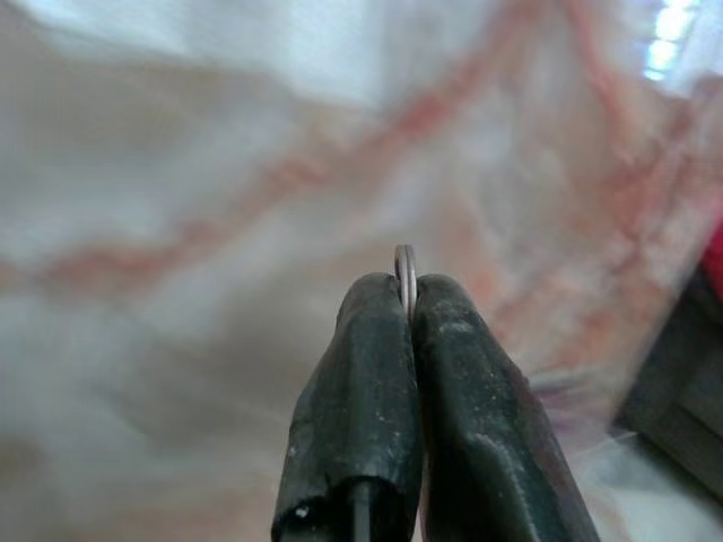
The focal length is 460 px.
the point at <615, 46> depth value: 29.3 cm
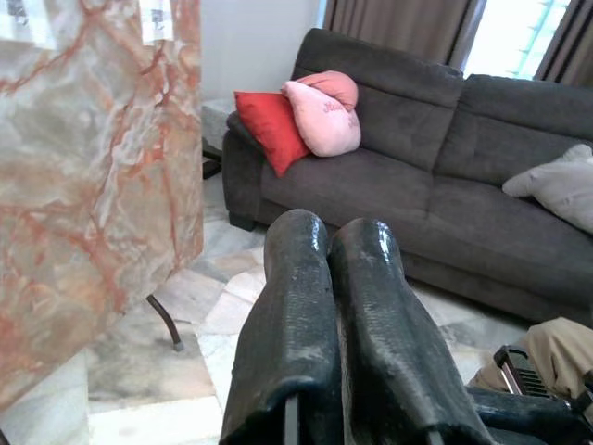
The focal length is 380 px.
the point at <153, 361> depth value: 111.3 cm
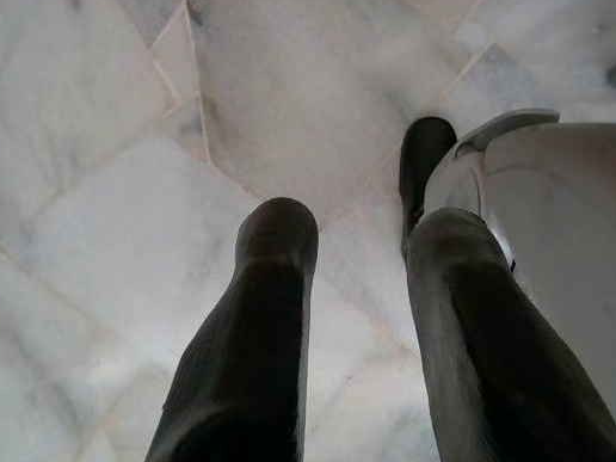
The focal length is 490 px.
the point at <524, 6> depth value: 54.6 cm
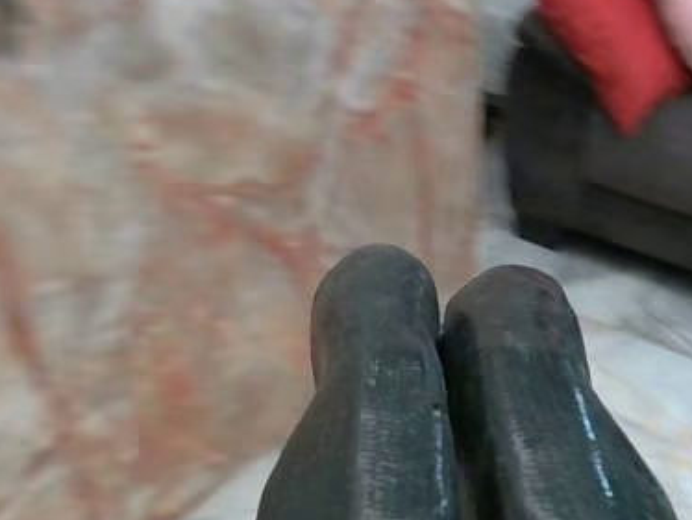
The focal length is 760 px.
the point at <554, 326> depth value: 8.5 cm
